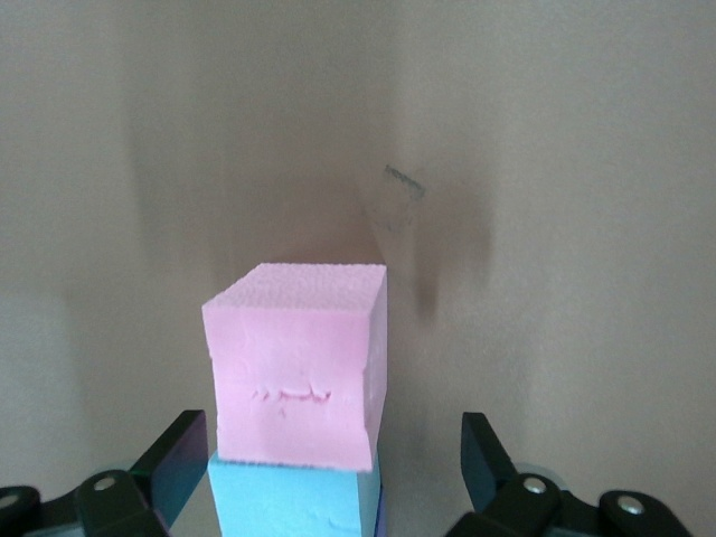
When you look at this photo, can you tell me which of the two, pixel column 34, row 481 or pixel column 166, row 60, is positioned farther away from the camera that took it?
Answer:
Pixel column 34, row 481 is further away.
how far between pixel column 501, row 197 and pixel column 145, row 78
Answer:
~16.2 centimetres
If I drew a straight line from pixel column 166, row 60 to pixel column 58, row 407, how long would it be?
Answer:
Just about 19.8 centimetres.
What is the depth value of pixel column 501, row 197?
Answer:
Somewhere near 18.1 centimetres.
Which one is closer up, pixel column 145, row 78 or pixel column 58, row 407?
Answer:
It's pixel column 145, row 78.
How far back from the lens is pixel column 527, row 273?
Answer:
It's 18.8 centimetres away.
